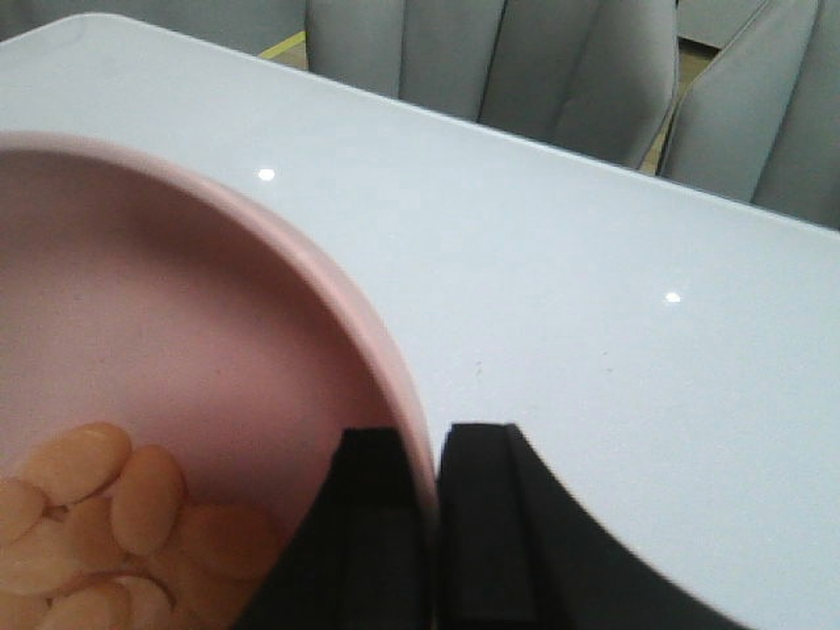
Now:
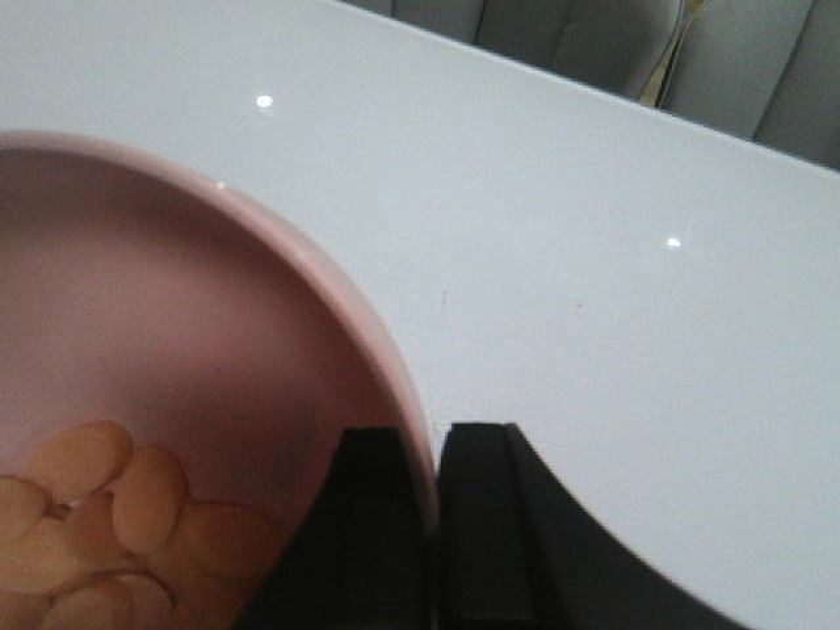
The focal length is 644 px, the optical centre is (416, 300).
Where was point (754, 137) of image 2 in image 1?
[752, 200]
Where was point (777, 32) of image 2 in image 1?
[767, 100]
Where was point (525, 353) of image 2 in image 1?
[560, 419]
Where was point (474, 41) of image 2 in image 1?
[477, 119]
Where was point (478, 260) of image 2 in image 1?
[506, 329]
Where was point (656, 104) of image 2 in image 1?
[657, 172]
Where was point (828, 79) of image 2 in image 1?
[820, 141]
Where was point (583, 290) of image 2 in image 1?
[610, 354]
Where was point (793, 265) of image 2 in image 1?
[810, 322]
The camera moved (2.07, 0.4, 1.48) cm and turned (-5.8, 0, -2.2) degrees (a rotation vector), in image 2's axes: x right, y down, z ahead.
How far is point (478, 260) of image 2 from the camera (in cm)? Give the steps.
Match in image 1: (506, 329)
Lens distortion: small
With the camera's turn undone = (506, 329) rotated by (5.8, 0, 2.2) degrees = (506, 267)
Disparity in x = 506 - 478 = 28 px
Pixels from centre = 506 - 416 = 90 px
Depth = (focal length · move right - pixels from centre · move ahead) / disparity = (644 · 2.07 - 90 · 1.48) / 28 = (1333.08 - 133.2) / 28 = 1199.88 / 28 = 42.9 cm
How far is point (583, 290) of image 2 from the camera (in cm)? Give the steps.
Match in image 1: (610, 354)
Lens distortion: small
With the camera's turn undone = (610, 354) rotated by (5.8, 0, 2.2) degrees = (608, 296)
Disparity in x = 608 - 583 = 25 px
Pixels from centre = 608 - 416 = 192 px
Depth = (focal length · move right - pixels from centre · move ahead) / disparity = (644 · 2.07 - 192 · 1.48) / 25 = (1333.08 - 284.16) / 25 = 1048.92 / 25 = 42.0 cm
